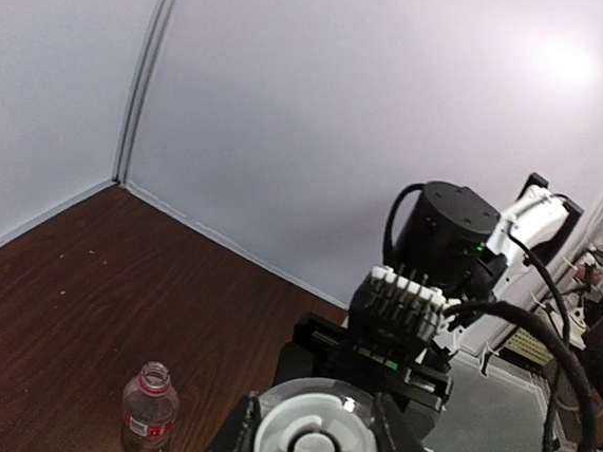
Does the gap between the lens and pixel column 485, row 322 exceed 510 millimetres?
Yes
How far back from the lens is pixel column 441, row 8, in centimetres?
52.5 centimetres
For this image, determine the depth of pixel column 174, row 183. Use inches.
31.6 inches
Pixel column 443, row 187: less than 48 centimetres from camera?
Yes
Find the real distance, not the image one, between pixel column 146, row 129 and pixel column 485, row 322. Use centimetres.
92.7 centimetres
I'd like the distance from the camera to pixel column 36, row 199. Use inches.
22.0 inches
